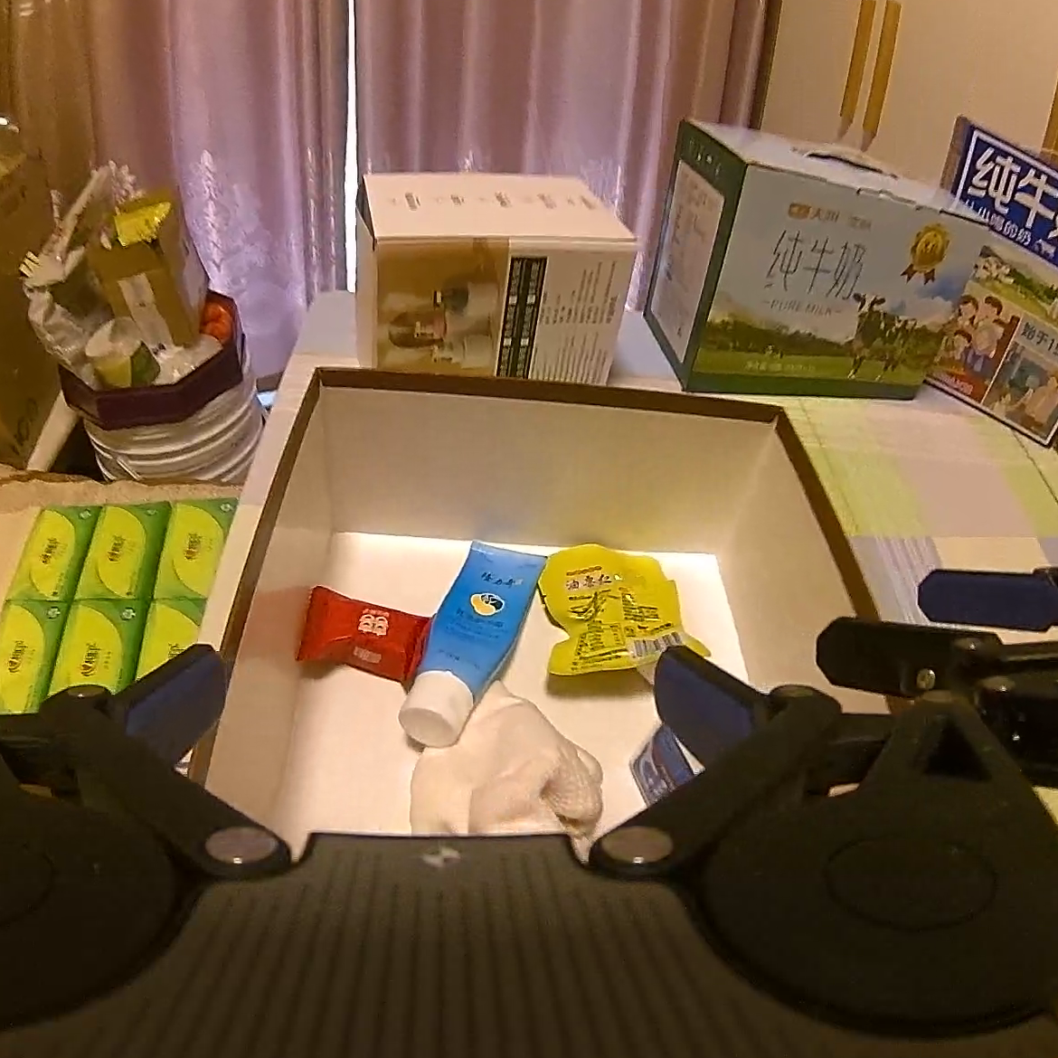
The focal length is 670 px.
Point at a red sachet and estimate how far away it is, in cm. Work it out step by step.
Position in the image: (360, 628)
Endpoints: (355, 667), (371, 603)
Span in the image = sqrt((371 - 355)^2 + (667 - 603)^2) = 66 px
True span ≈ 3.3 cm
Depth = focal length * true span / span in the image = 670 * 3.3 / 66 = 33.5 cm
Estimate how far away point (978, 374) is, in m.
0.528
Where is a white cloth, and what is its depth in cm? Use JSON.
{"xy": [505, 769], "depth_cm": 24.6}
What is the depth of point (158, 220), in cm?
84.4
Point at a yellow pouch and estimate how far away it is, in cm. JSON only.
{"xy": [598, 610], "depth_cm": 34.2}
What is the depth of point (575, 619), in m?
0.348
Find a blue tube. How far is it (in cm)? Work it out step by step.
Position in the image: (473, 637)
Endpoints: (429, 631), (506, 661)
Span in the image = sqrt((506 - 429)^2 + (661 - 631)^2) = 83 px
True span ≈ 4.0 cm
Depth = focal length * true span / span in the image = 670 * 4.0 / 83 = 32.3 cm
